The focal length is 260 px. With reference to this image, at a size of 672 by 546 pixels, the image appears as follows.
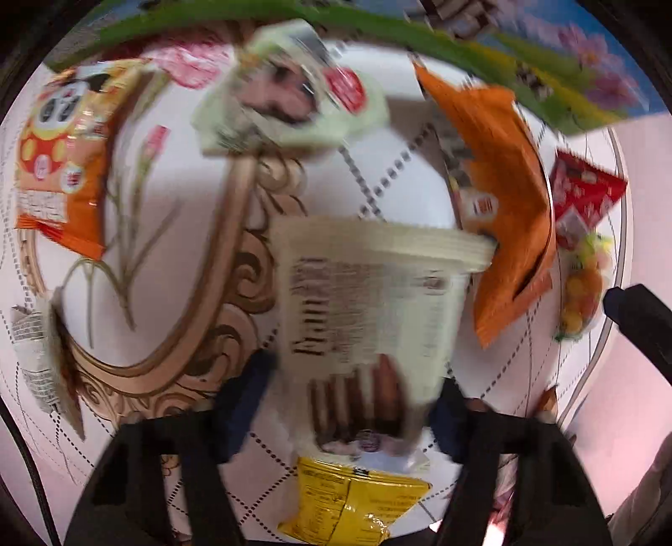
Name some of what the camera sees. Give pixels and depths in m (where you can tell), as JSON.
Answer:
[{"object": "yellow packet", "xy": [357, 503]}, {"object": "blurred cream snack packet", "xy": [370, 310], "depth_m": 0.067}, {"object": "orange packet", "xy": [505, 202]}, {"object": "counter", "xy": [169, 235], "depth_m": 0.085}]

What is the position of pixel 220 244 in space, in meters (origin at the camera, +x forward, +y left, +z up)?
(0.090, 0.045, 0.016)

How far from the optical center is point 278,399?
104mm

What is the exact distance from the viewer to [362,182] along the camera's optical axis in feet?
0.292

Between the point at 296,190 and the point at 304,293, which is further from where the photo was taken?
the point at 296,190

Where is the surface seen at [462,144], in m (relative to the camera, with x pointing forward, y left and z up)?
(0.087, -0.052, 0.059)

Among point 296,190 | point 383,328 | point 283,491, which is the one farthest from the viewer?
point 283,491

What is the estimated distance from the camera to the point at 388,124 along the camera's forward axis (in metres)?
0.086

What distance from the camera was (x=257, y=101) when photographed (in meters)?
0.078

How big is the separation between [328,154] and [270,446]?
13.5 cm

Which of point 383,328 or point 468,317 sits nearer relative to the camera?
point 383,328

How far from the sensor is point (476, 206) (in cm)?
9.2

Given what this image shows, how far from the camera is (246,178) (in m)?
0.086

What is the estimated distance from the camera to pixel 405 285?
6.3cm

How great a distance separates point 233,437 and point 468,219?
0.116 m

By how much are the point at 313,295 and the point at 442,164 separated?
0.076m

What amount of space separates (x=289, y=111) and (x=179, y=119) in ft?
0.156

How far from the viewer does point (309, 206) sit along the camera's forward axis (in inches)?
3.54
